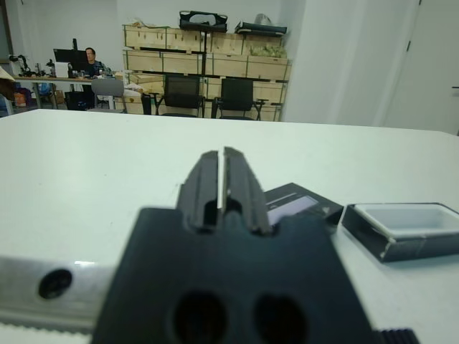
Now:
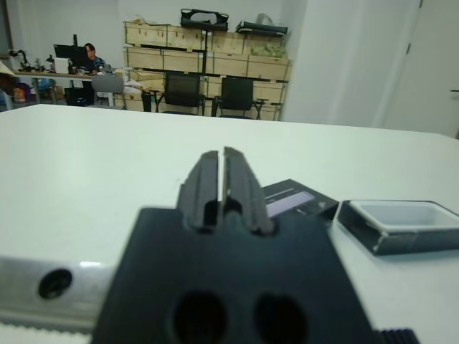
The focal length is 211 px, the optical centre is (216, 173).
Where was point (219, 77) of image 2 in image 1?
[219, 78]
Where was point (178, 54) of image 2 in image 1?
[178, 56]
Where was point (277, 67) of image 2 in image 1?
[277, 67]
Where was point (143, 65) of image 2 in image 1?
[143, 68]
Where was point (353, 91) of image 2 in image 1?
[354, 89]
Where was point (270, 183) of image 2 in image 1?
[271, 187]
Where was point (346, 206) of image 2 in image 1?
[350, 210]
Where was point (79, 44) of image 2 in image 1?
[79, 48]
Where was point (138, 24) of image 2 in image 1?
[137, 26]
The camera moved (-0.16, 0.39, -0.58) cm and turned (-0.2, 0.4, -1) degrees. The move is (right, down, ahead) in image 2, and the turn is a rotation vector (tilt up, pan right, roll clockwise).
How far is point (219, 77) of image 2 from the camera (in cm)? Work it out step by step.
Same point in image 1: (219, 78)
Lens distortion: small
Without the rotation = (219, 78) rotated by (0.2, -0.4, 1) degrees = (219, 77)
Parallax in x = 219 - 219 = 0 px, too small to triangulate
Depth by eye ≈ 283.6 cm
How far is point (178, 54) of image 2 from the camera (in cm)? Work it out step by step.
Same point in image 1: (178, 56)
Lens distortion: small
Without the rotation = (178, 56) rotated by (0.2, -0.4, 1) degrees = (178, 54)
Parallax in x = 178 - 178 = 0 px, too small to triangulate
Depth by eye ≈ 294.0 cm
